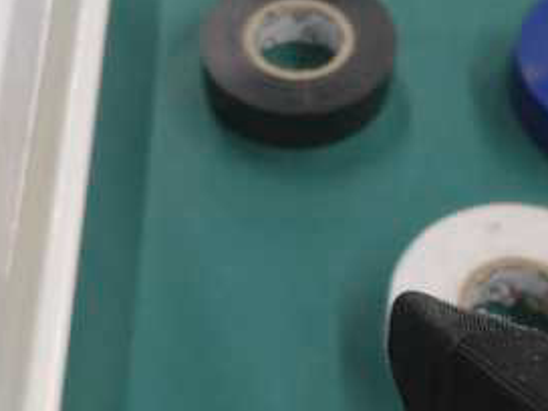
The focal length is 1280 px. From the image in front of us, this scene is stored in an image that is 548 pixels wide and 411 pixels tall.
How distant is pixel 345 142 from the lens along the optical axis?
44.3 cm

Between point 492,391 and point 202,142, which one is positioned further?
point 202,142

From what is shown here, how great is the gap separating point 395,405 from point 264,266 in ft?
0.205

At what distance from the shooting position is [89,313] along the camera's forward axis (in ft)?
1.309

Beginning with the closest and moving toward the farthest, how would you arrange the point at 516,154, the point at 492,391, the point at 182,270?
the point at 492,391
the point at 182,270
the point at 516,154

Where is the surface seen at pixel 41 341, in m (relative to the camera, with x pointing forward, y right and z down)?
(0.348, -0.064, 0.037)

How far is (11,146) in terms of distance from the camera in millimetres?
436

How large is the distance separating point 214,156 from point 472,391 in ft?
1.005

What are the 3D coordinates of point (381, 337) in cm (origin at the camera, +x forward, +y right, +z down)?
(39.8, 3.3, 4.1)

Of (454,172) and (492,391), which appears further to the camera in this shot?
(454,172)

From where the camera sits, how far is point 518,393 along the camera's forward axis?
0.123 meters

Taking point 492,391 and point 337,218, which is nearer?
point 492,391

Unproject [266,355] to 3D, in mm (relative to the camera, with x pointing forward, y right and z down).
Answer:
(393, -2, 46)

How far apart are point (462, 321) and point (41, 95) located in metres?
0.321

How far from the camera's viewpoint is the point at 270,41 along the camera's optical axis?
464 millimetres

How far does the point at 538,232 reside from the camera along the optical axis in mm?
400

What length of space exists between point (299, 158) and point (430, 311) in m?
0.288

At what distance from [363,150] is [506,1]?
89mm

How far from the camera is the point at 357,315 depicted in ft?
1.322

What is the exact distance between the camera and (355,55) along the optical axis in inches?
17.39

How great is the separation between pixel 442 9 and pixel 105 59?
124 millimetres

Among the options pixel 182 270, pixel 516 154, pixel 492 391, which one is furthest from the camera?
pixel 516 154

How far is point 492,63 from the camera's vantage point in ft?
1.528
